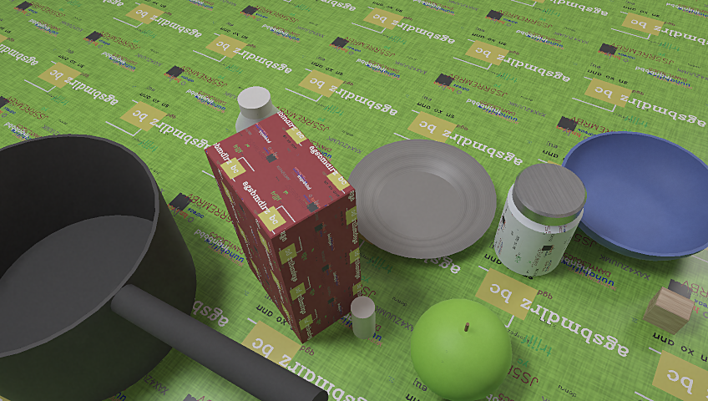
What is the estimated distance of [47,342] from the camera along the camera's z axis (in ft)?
1.146

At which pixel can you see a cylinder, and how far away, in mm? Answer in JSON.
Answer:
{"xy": [363, 317], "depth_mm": 430}

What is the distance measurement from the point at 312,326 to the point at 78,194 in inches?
10.39

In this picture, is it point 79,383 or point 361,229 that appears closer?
point 79,383

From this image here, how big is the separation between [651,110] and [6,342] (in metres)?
0.690

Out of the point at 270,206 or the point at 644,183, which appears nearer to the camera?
the point at 270,206

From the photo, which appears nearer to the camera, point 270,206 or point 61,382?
point 270,206

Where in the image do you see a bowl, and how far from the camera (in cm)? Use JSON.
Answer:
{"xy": [642, 195], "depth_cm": 53.6}

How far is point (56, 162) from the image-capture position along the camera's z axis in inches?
19.03

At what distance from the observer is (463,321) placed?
0.393 metres

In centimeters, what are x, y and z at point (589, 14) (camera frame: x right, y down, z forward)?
(31.5, -24.8, 72.4)

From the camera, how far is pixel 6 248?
0.506m

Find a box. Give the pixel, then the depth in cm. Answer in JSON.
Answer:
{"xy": [291, 221], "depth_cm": 33.7}

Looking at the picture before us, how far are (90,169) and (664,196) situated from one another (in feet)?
1.793

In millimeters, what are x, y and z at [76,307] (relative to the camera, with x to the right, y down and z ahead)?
(-250, 96, 487)

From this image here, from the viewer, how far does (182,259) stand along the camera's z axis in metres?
0.461

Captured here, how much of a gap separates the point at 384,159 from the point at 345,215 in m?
0.211

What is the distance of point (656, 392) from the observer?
42.5 centimetres

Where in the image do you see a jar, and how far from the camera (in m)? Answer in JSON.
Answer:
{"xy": [539, 218], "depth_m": 0.423}

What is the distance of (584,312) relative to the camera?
46.8cm

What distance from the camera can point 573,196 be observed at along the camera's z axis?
426 millimetres
